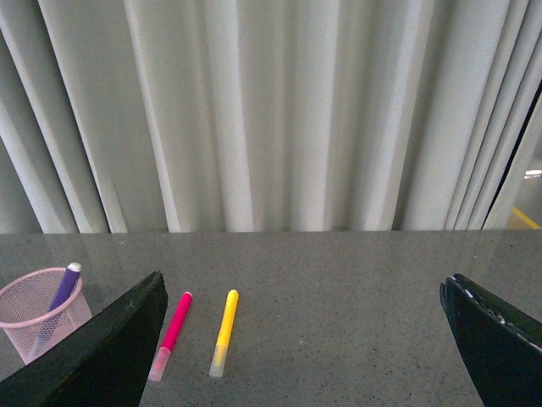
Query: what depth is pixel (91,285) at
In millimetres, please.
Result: 540 mm.
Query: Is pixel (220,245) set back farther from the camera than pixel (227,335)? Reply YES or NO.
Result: YES.
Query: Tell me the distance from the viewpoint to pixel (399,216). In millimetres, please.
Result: 688 mm.
